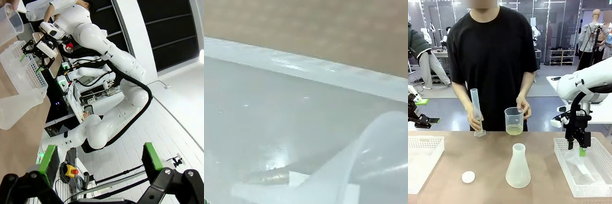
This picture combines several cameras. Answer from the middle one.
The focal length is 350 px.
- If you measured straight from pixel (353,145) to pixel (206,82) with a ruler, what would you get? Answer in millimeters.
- 117 mm
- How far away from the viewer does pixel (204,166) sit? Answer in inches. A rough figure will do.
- 11 in
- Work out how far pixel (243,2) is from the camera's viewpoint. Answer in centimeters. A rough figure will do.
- 22 cm
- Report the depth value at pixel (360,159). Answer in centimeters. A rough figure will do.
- 22 cm
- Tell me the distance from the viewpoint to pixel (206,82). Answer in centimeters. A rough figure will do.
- 25 cm
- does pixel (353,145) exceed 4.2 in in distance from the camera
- yes
